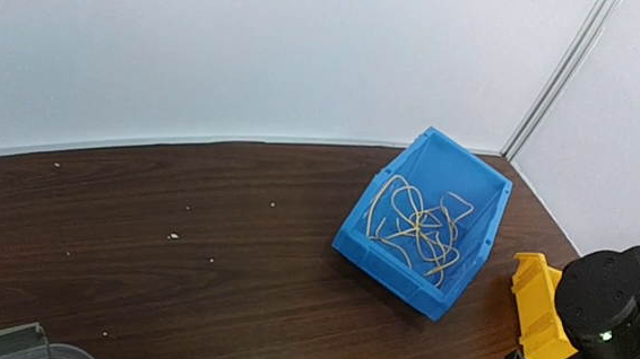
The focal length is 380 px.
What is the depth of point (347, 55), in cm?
53.9
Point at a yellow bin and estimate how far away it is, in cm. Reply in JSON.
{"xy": [546, 344], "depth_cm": 41.0}
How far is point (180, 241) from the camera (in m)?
0.42
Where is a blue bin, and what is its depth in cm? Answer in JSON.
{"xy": [433, 164], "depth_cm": 55.5}
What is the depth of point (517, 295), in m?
0.51
